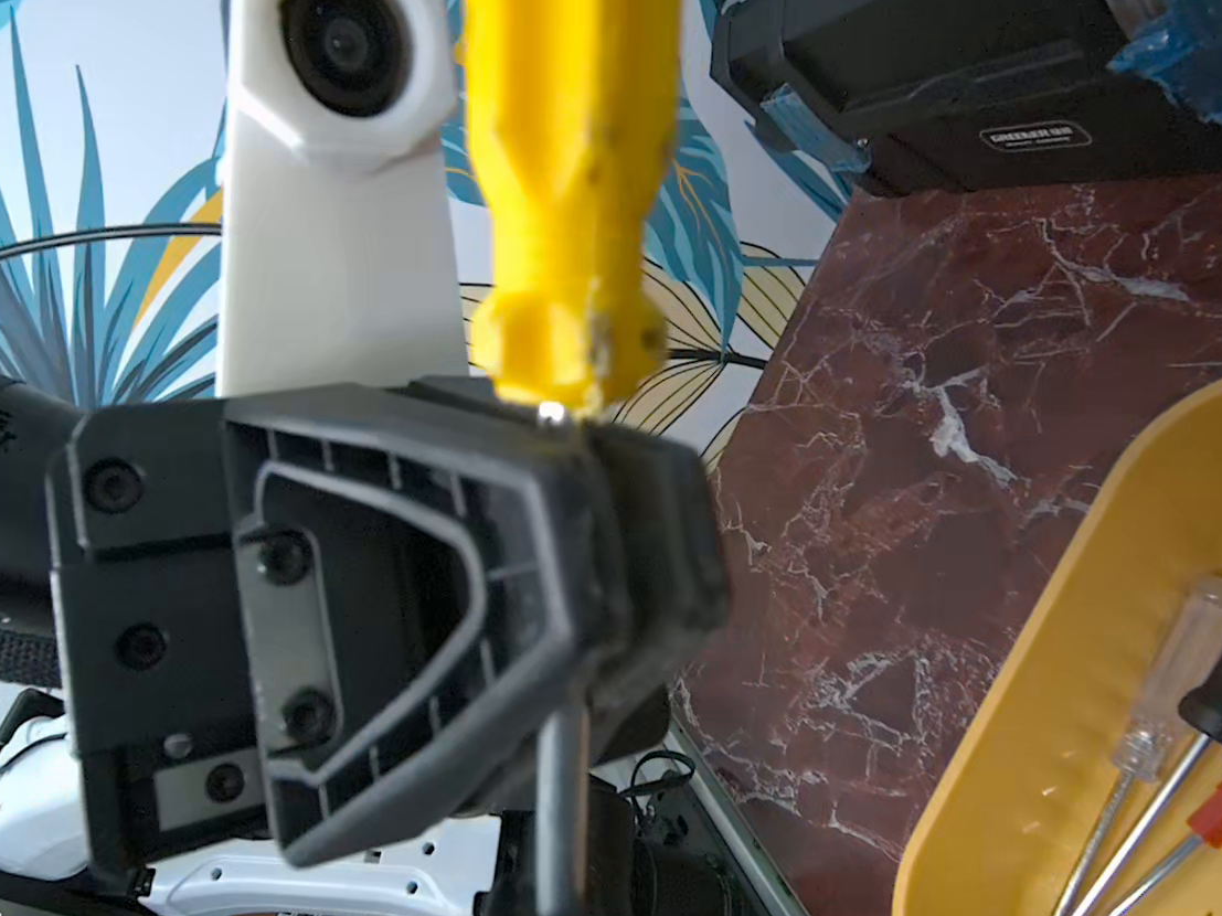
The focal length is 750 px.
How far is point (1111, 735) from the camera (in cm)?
29.0
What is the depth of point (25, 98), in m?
0.507
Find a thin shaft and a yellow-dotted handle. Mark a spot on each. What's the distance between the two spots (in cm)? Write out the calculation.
Thin shaft: pixel (1117, 798), depth ≈ 28.3 cm
Yellow-dotted handle: pixel (537, 94), depth ≈ 6.2 cm
Gap across the image ≈ 25.1 cm
Depth gap = 28.3 − 6.2 = 22.1 cm
Total distance = √(gap across the image² + depth gap²) = √(25.1² + 22.1²) = 33.4 cm
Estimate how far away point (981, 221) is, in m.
0.471
